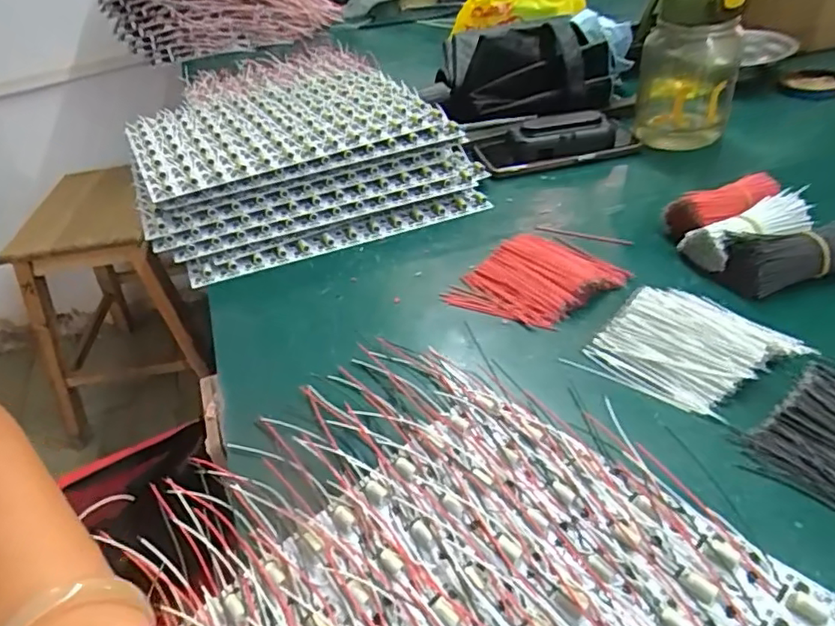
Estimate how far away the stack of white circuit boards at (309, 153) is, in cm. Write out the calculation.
Opposite edges: (137, 211), (459, 126)
True span: about 35.8 cm
Apparent span = sqrt((459 - 137)^2 + (211 - 126)^2) = 333 px
Focal length: about 600 px
Depth = focal length * true span / apparent span = 600 * 35.8 / 333 = 64.5 cm
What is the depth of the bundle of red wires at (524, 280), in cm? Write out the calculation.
Opposite edges: (440, 296), (630, 274)
True span: about 14.6 cm
Apparent span = sqrt((630 - 440)^2 + (296 - 274)^2) = 191 px
Depth = focal length * true span / apparent span = 600 * 14.6 / 191 = 45.9 cm
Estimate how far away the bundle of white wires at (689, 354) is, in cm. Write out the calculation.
Opposite edges: (561, 360), (817, 352)
True span: about 16.2 cm
Apparent span = sqrt((817 - 561)^2 + (360 - 352)^2) = 256 px
Depth = focal length * true span / apparent span = 600 * 16.2 / 256 = 38.0 cm
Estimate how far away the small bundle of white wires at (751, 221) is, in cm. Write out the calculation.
Opposite edges: (688, 260), (810, 205)
True span: about 10.1 cm
Apparent span = sqrt((810 - 688)^2 + (260 - 205)^2) = 134 px
Depth = focal length * true span / apparent span = 600 * 10.1 / 134 = 45.2 cm
